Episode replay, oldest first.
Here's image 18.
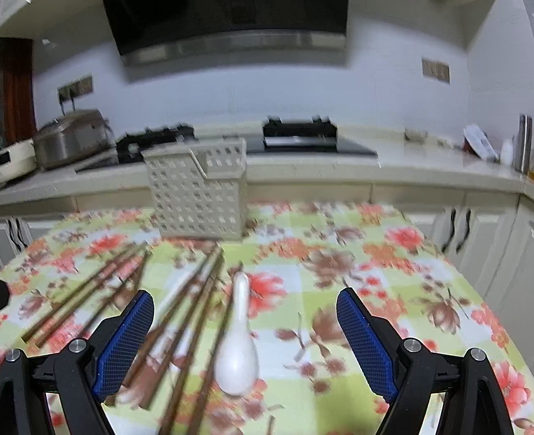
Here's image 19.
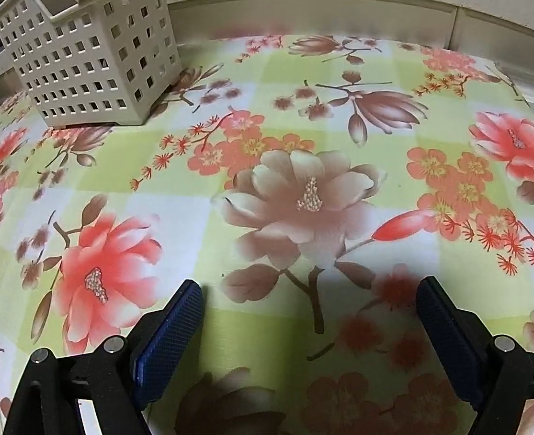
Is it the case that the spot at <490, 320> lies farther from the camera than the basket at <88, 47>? Nope.
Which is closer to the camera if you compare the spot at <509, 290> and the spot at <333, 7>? The spot at <509, 290>.
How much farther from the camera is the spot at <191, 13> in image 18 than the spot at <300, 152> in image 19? 516 mm.
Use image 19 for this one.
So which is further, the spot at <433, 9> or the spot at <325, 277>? The spot at <433, 9>.
